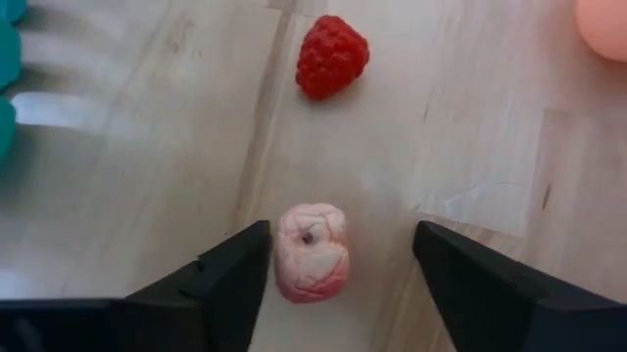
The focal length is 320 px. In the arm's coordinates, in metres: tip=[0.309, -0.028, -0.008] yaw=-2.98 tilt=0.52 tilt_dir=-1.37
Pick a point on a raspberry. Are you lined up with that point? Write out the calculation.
Raspberry: pixel (331, 56)
Going straight down, the gripper lands at: (345, 234)
Error right in the image ≈ -0.004 m
Error up in the image ≈ 0.059 m
Image right, in the arm's axes = (cos(yaw), sin(yaw)) = (cos(-2.98), sin(-2.98)) = (-0.987, -0.161)
Image up, in the arm's axes = (-sin(yaw), cos(yaw)) = (0.161, -0.987)
Move = error right × image right + error up × image up = -0.004 × (-0.987, -0.161) + 0.059 × (0.161, -0.987) = (0.013, -0.058) m
Goal = tip + move = (0.309, -0.028) + (0.013, -0.058) = (0.322, -0.086) m
Distance to move = √(0.013² + (-0.058)²) = 0.059 m
Lined up (within 0.02 m)? 0.059 ≥ 0.02, so no
